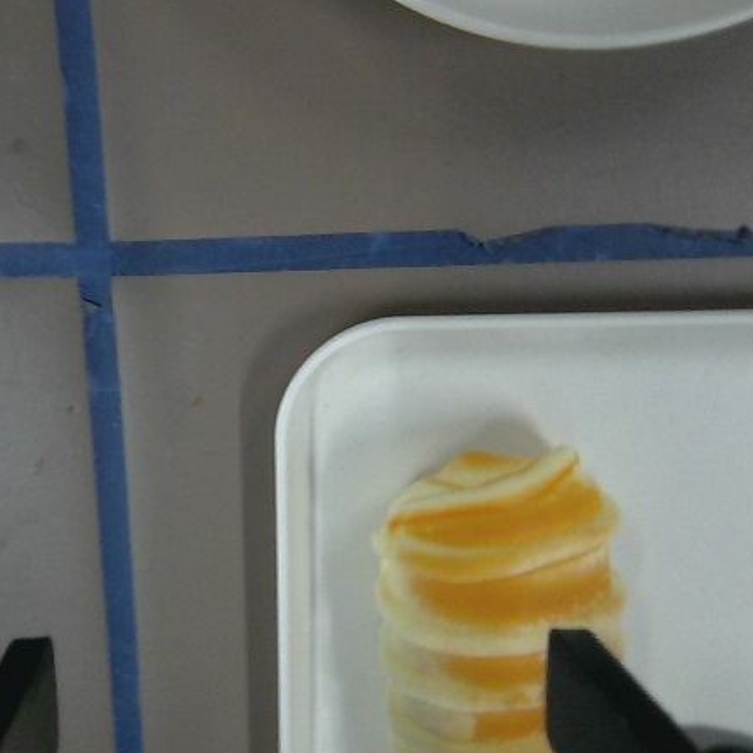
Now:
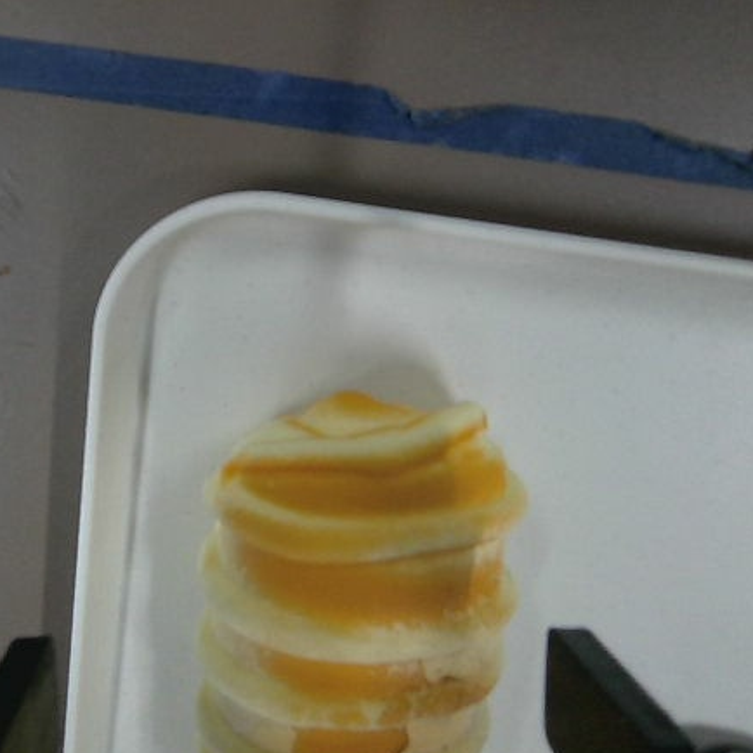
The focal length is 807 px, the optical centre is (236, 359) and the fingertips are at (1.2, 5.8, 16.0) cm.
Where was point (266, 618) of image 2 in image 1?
[441, 631]
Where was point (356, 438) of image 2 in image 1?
[487, 485]
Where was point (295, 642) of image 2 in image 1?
[466, 645]
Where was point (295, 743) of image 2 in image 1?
[476, 727]
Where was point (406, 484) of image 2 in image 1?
[530, 514]
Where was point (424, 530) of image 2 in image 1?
[548, 546]
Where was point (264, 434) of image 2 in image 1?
[414, 493]
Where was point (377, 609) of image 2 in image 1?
[524, 611]
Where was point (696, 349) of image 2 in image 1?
[727, 380]
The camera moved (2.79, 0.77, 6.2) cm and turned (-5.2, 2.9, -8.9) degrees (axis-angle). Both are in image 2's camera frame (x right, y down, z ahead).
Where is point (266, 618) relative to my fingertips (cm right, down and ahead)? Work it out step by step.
Match in image 1: (441, 631)
Lens distortion: small
With the camera's turn undone = (441, 631) rotated by (5.2, -2.9, 8.9) degrees = (356, 574)
Shift in x = 356 - 266 = 90 px
Pixels from centre = 356 - 236 = 120 px
Depth = (focal length × move right - pixels from centre × move ahead) / shift = (807 × 2.79 - 120 × 6.2) / 90 = (2251.53 - 744) / 90 = 1507.53 / 90 = 16.8 cm
Right of the camera = (x - centre x) × depth / focal length = (266 - 236) × 16.8 / 807 = 0.6 cm
Down from the camera = (y - centre y) × depth / focal length = (618 - 359) × 16.8 / 807 = 5.4 cm
From the fingertips = (right, down, depth) - fingertips = (0.6, 5.4, 16.8) - (1.2, 5.8, 16.0) = (-0.6, -0.4, 0.8) cm
Is that point where the fingertips would close? maybe
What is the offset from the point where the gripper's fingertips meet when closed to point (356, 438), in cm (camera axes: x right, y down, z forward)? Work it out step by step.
Match in image 1: (487, 485)
Lens distortion: small
With the camera's turn undone = (487, 485) rotated by (5.2, -2.9, 8.9) degrees = (424, 443)
Shift in x = 424 - 356 = 68 px
Pixels from centre = 424 - 236 = 188 px
Depth = (focal length × move right - pixels from centre × move ahead) / shift = (807 × 2.79 - 188 × 6.2) / 68 = (2251.53 - 1165.6) / 68 = 1085.93 / 68 = 16.0 cm
Right of the camera = (x - centre x) × depth / focal length = (356 - 236) × 16.0 / 807 = 2.4 cm
Down from the camera = (y - centre y) × depth / focal length = (438 - 359) × 16.0 / 807 = 1.6 cm
From the fingertips = (right, down, depth) - fingertips = (2.4, 1.6, 16.0) - (1.2, 5.8, 16.0) = (1.2, -4.2, 0.0) cm
Is that point where the fingertips would close? no
